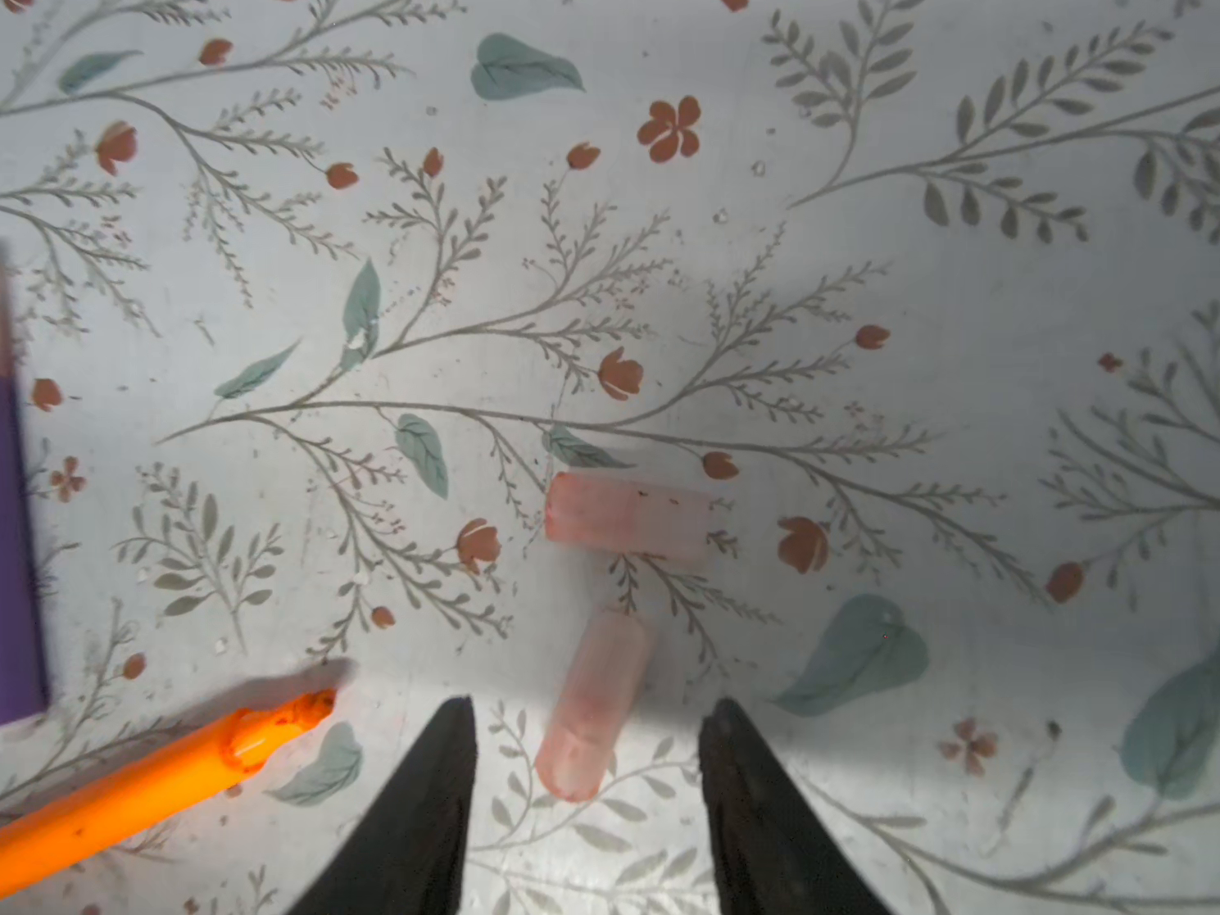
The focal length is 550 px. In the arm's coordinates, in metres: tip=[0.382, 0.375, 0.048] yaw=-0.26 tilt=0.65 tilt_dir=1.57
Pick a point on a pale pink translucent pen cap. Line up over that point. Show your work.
Pale pink translucent pen cap: at (616, 641)
Spot straight below the gripper: (613, 675)
Offset right in the image ≈ 0.001 m
Offset up in the image ≈ 0.008 m
Image right, in the arm's axes = (cos(yaw), sin(yaw)) = (cos(-0.26), sin(-0.26)) = (0.966, -0.257)
Image up, in the arm's axes = (-sin(yaw), cos(yaw)) = (0.257, 0.966)
Move = offset right * image right + offset up * image up = 0.001 * (0.966, -0.257) + 0.008 * (0.257, 0.966) = (0.003, 0.007) m
Target = tip + move = (0.382, 0.375) + (0.003, 0.007) = (0.385, 0.382) m
Length of the move = sqrt(0.003^2 + 0.007^2) = 0.008 m
Already lined up (within 0.02 m)? 0.008 < 0.02, so yes
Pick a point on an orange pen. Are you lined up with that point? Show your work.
Orange pen: at (218, 754)
Spot straight below the gripper: (613, 675)
Offset right in the image ≈ -0.092 m
Offset up in the image ≈ -0.017 m
Image right, in the arm's axes = (cos(yaw), sin(yaw)) = (cos(-0.26), sin(-0.26)) = (0.966, -0.257)
Image up, in the arm's axes = (-sin(yaw), cos(yaw)) = (0.257, 0.966)
Move = offset right * image right + offset up * image up = -0.092 * (0.966, -0.257) + (-0.017) * (0.257, 0.966) = (-0.093, 0.007) m
Target = tip + move = (0.382, 0.375) + (-0.093, 0.007) = (0.289, 0.382) m
Length of the move = sqrt((-0.093)^2 + 0.007^2) = 0.093 m
Lined up (within 0.02 m)? 0.093 >= 0.02, so no
